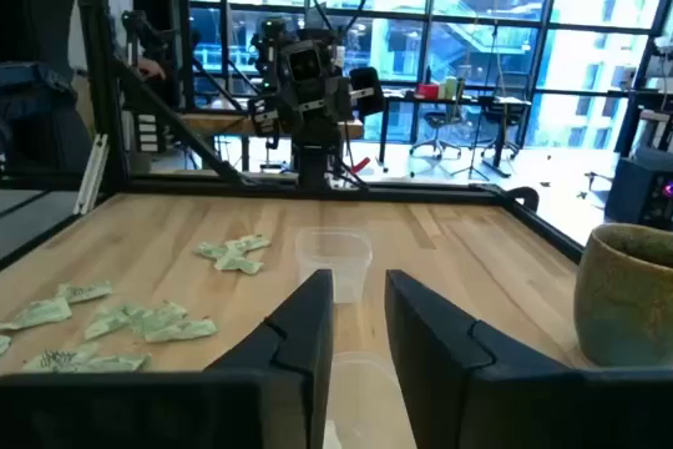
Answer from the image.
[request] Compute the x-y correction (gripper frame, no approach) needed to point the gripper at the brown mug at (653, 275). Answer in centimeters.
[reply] You'd move 23.0 centimeters right and 8.5 centimeters down.
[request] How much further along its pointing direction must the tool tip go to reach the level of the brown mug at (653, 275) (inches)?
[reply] 6.7 inches or so.
